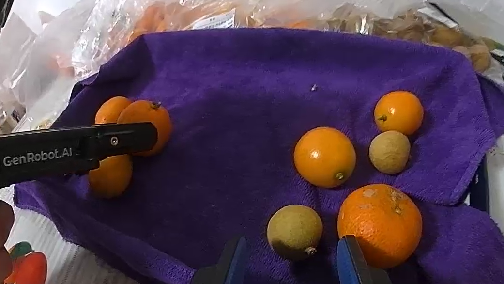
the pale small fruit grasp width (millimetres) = 24
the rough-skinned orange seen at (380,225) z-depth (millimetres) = 125
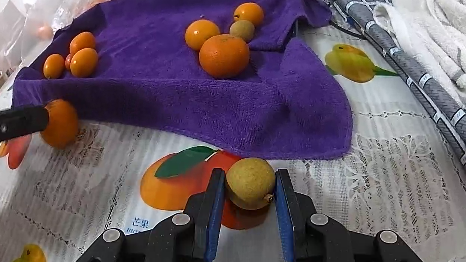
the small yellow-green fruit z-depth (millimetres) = 105
